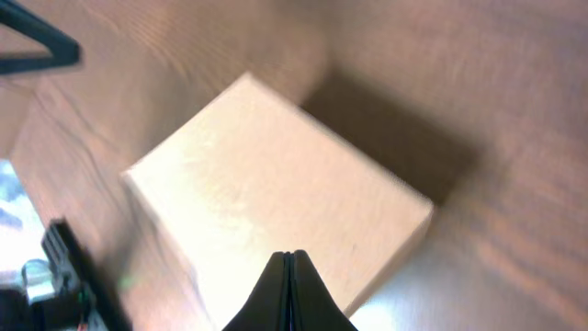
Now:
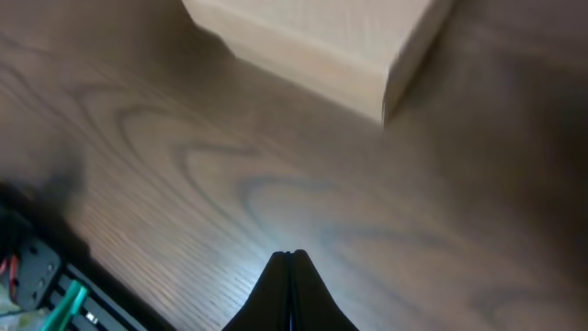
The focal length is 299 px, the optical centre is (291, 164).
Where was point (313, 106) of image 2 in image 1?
hidden
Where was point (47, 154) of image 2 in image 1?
[109, 237]
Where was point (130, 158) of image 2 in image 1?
[161, 264]
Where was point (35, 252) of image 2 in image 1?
[98, 327]
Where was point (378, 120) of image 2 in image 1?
hidden
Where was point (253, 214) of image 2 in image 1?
out of view
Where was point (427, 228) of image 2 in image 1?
out of view
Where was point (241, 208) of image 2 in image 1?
out of view
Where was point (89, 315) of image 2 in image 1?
out of view
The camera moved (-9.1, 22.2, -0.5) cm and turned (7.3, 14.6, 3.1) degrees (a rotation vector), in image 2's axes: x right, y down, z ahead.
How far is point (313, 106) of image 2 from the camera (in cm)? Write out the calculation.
Match in image 1: hidden, so can't triangulate
Depth by eye ≈ 31.2 cm
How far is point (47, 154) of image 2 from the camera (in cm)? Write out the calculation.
Match in image 1: (109, 237)
Lens distortion: small
Corrected for the turn = (109, 237) rotated by (-7.3, -14.6, -3.1) degrees = (-25, 317)
Shift in y = 317 − 154 = 163 px
Pixels from centre = 317 − 164 = 153 px
Depth = (focal length × move down − pixels from centre × move ahead) ÷ shift = (299 × 22.2 − 153 × (-0.5)) ÷ 163 = (6637.8 − (-76.5)) ÷ 163 = 6714.3 ÷ 163 = 41.2 cm
